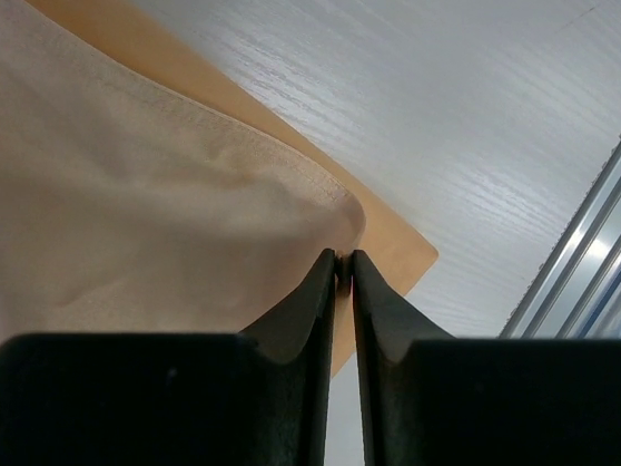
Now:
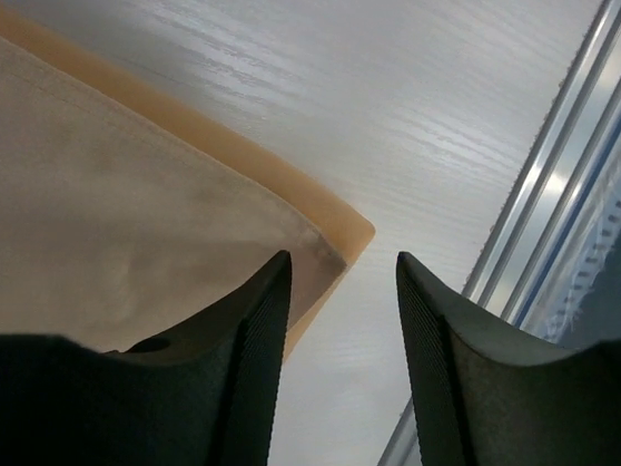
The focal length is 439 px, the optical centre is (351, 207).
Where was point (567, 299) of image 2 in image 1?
hidden
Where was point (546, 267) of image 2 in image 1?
[593, 317]
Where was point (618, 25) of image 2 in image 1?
out of view
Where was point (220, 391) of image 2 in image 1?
on the gripper
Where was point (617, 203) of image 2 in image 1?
out of view
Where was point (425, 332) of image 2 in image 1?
on the gripper
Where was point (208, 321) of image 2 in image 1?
on the gripper
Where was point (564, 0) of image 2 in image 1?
out of view
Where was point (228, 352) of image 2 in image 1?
on the gripper
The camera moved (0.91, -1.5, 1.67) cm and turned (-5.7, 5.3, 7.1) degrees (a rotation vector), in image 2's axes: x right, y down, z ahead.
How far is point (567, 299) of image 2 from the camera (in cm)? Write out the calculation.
In image 1: hidden, so can't triangulate
Depth by eye: about 31.9 cm
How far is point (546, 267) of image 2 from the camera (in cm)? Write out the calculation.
In image 1: (593, 317)
Lens distortion: small
Corrected for the turn = (593, 317) rotated by (5.7, -5.3, -7.1) degrees = (547, 242)
Parallax in y = 242 - 267 = -25 px
Pixels from centre = 242 - 207 = 35 px
Depth = (focal length * move down - pixels from centre * move ahead) / parallax = (439 * (-1.5) - 35 * 1.67) / (-25) = (-658.5 - 58.45) / (-25) = -716.95 / (-25) = 28.7 cm
